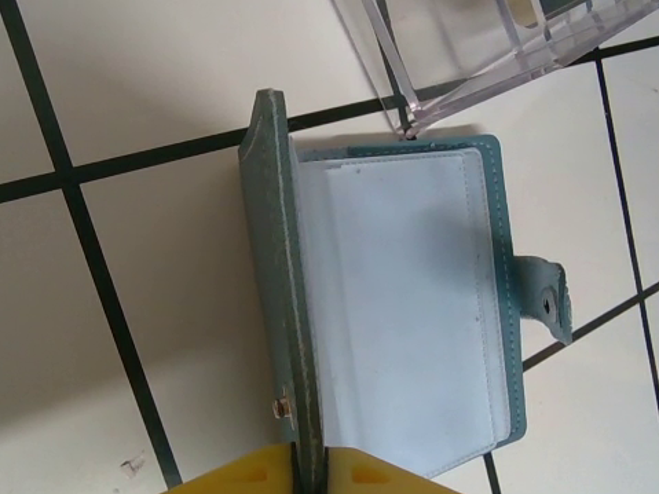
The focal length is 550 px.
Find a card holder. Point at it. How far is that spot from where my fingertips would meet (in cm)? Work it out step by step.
Where the fingertips would meet: pixel (311, 473), depth ≈ 9.4 cm
Card holder: pixel (395, 286), depth ≈ 16.0 cm
Forward = object depth - fingertip depth = 16.0 - 9.4 = 6.6 cm
Right of the fingertips ≈ 2.6 cm
Down from the fingertips ≈ -3.1 cm
Total distance = √(forward² + right² + down²) = √(6.6² + 2.6² + (-3.1)²) = 7.7 cm
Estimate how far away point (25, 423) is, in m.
0.121
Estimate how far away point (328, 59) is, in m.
0.155
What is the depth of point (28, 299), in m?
0.121
